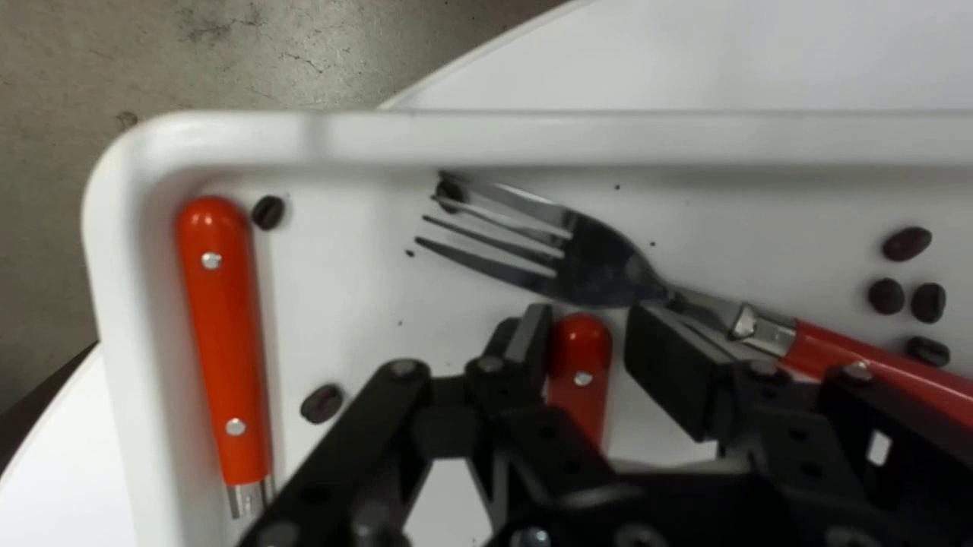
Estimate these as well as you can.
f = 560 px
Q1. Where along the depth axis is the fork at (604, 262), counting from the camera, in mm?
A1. The camera is 153 millimeters from the fork at (604, 262).

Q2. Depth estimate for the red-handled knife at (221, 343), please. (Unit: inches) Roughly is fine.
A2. 6 inches or so.

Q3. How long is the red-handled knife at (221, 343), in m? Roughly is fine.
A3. Looks like 0.08 meters.

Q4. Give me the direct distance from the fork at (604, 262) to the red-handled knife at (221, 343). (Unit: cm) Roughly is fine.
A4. Close to 11 centimeters.

